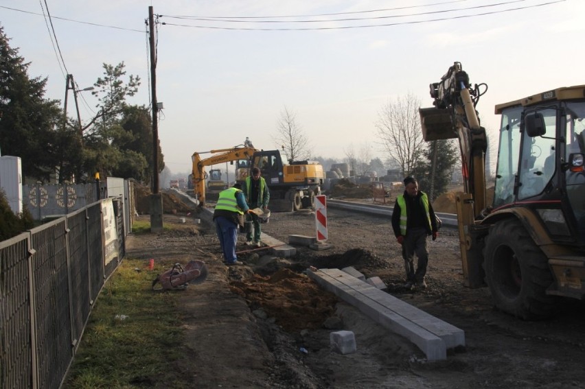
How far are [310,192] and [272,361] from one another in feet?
78.7

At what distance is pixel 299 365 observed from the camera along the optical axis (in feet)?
18.8

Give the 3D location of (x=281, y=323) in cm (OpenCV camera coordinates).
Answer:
(-14, 170, 756)

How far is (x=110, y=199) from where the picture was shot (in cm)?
1061

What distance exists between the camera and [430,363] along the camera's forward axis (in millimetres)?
5508

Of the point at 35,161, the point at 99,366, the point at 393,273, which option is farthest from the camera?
the point at 35,161

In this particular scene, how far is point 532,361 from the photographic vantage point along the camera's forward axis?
5449 millimetres

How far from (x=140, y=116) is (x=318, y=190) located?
2603cm

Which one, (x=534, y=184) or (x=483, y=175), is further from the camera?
(x=483, y=175)

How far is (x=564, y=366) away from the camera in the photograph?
17.3 ft

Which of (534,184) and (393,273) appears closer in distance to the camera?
(534,184)

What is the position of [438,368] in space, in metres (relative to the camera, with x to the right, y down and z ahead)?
(1.38, 1.65, 5.45)

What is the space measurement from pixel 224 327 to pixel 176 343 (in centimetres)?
79

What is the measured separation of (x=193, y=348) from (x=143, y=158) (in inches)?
1472

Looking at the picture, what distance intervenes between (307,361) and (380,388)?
1.20 metres

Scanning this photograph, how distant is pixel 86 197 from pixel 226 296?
56.4 feet

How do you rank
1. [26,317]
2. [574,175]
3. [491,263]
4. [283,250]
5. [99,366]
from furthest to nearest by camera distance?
1. [283,250]
2. [491,263]
3. [574,175]
4. [99,366]
5. [26,317]

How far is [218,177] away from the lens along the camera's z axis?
60844 millimetres

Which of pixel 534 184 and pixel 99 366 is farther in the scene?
pixel 534 184

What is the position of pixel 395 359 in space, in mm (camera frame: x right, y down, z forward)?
(1046, 1668, 5816)

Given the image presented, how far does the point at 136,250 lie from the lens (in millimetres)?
14227

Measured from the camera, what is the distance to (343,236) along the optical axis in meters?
16.5

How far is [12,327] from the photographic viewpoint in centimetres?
337
